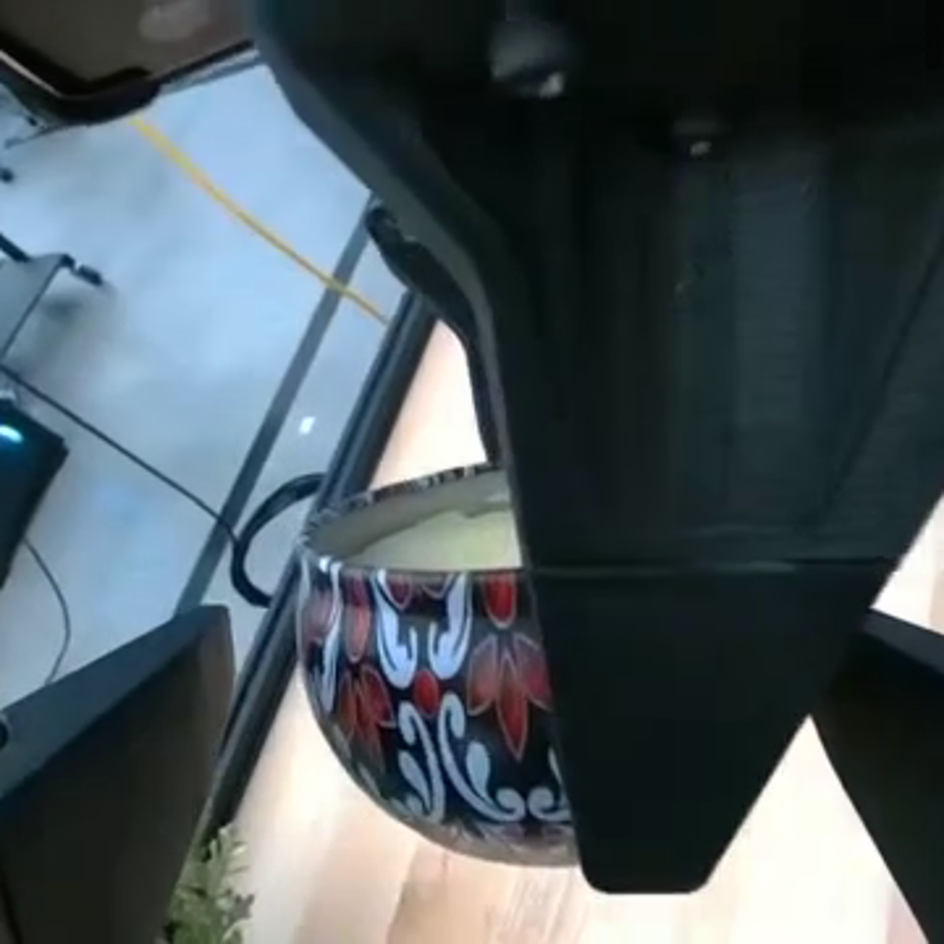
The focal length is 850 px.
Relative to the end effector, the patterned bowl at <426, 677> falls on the left.
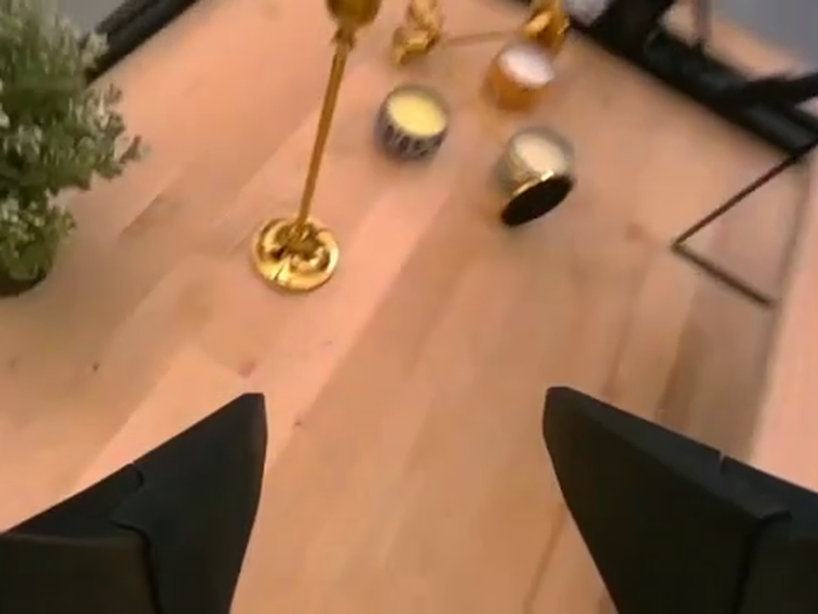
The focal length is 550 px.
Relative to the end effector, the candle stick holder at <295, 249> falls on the left.
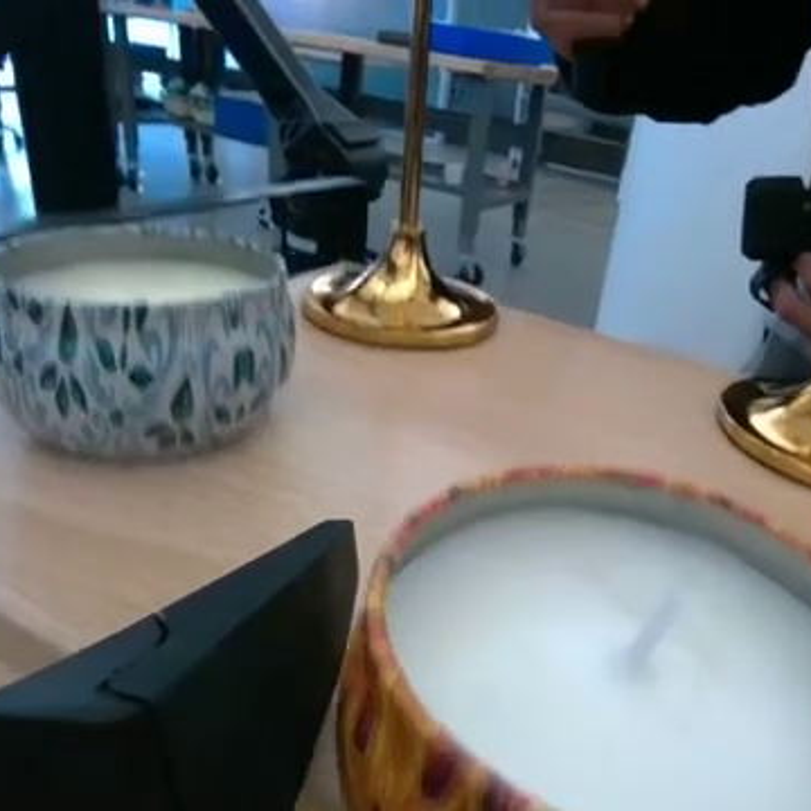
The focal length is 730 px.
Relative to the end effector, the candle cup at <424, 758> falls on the left.
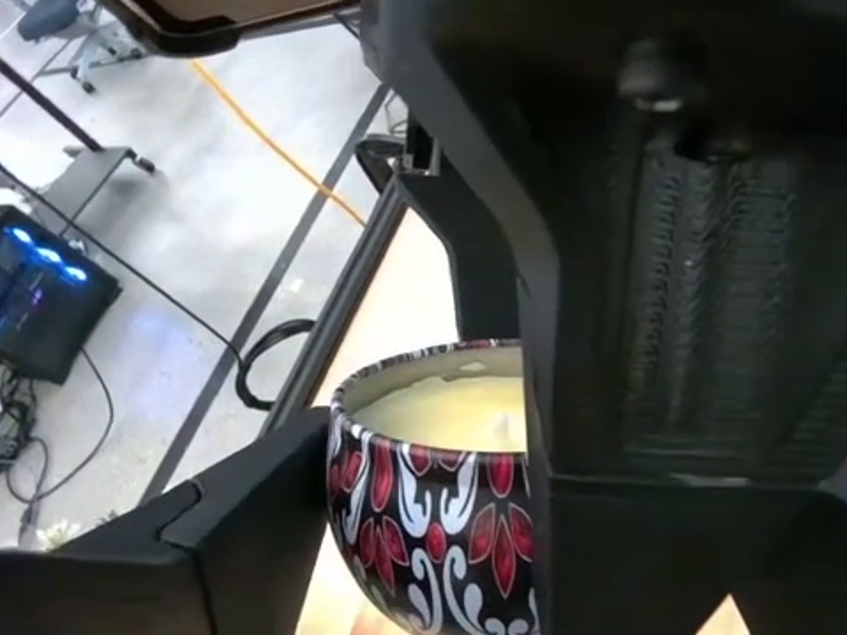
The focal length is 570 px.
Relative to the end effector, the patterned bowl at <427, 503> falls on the left.
